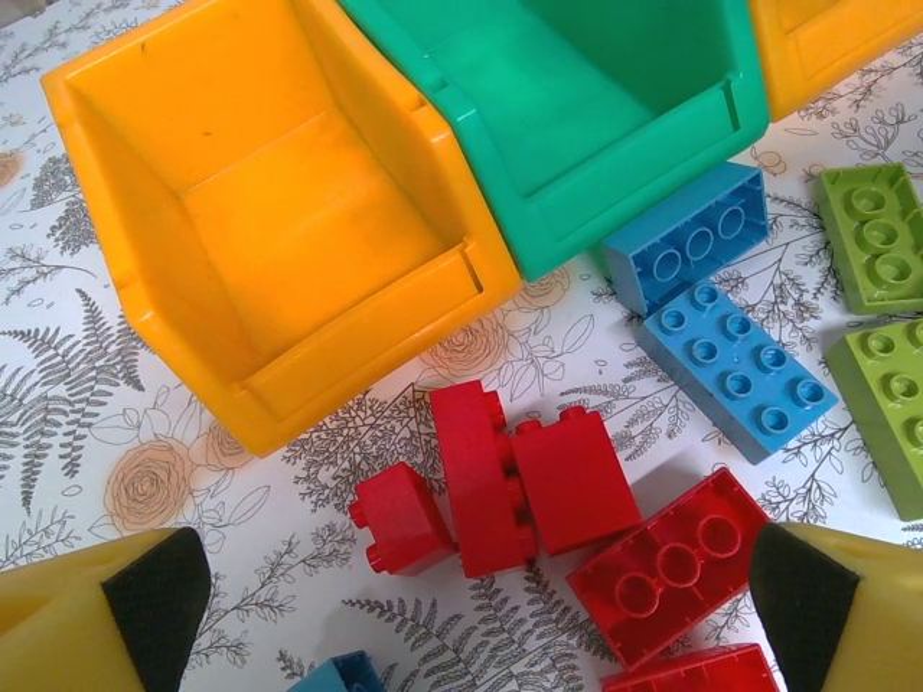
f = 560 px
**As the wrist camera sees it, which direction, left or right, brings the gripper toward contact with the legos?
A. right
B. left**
A

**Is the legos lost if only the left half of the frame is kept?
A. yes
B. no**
A

